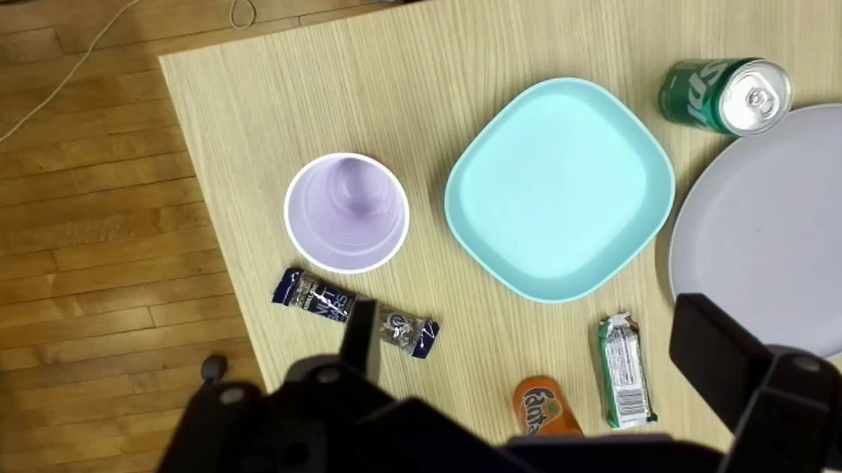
From the image, the width of the green Sprite can seen at [702, 96] is estimated at 5.7 centimeters.
In camera coordinates, the green Sprite can seen at [702, 96] has a depth of 42.3 centimeters.
The real-world distance between the magenta cup seen at [348, 213] and the dark blue nut bar seen at [325, 296] is approximately 8.7 centimeters.
